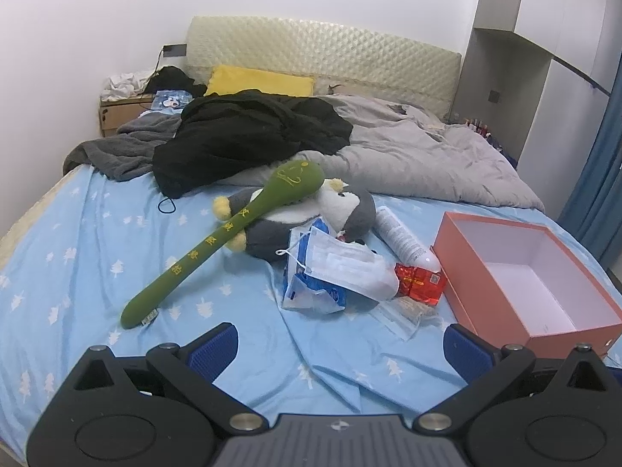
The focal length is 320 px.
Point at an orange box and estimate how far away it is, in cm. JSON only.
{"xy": [516, 285], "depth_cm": 64.8}
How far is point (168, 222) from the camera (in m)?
0.613
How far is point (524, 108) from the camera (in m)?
1.765
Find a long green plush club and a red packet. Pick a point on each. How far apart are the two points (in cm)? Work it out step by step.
Long green plush club: pixel (293, 181), depth ~ 55.5 cm
Red packet: pixel (424, 285), depth ~ 54.2 cm
Gap in the image plane ~ 29.2 cm
Depth gap = 55.5 - 54.2 = 1.3 cm
Total distance = sqrt(gap in the image plane**2 + depth gap**2) = sqrt(29.2**2 + 1.3**2) = 29.2 cm
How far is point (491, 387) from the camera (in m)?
0.070
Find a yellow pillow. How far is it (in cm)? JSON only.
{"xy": [226, 80], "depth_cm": 158.1}
